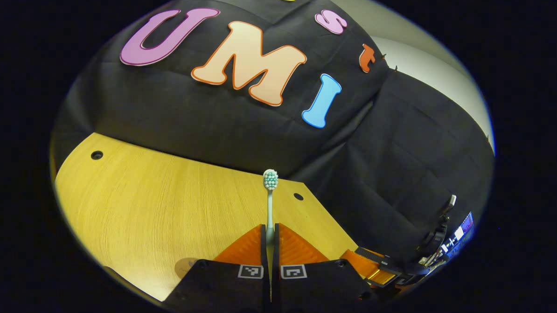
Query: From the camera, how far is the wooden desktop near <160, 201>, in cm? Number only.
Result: 27.9
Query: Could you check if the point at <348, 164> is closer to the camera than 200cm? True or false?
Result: True
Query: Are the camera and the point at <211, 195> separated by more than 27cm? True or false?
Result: True
